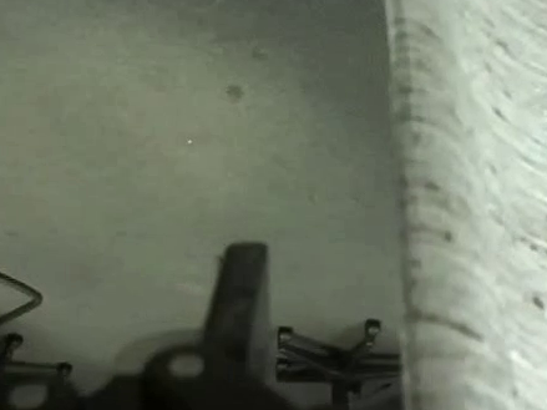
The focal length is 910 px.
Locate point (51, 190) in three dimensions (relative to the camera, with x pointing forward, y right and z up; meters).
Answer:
(2.433, -0.577, 0.041)

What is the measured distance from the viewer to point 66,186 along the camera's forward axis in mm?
2418

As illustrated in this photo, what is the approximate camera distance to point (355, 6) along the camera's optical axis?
182.4 centimetres

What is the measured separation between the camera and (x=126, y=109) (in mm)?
2143

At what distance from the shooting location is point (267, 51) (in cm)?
195.4

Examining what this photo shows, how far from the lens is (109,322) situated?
10.037 ft

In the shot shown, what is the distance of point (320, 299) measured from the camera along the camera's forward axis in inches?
111.84

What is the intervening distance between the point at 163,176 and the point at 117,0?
59.3 centimetres

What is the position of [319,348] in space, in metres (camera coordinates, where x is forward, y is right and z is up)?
(3.101, 0.158, -0.481)

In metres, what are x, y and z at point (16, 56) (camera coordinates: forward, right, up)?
(2.023, -0.558, 0.326)

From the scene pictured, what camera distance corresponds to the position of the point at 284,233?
2.542m

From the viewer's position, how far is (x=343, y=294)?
9.196ft

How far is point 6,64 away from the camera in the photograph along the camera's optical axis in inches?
80.36

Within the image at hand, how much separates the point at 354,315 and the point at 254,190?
0.729 m
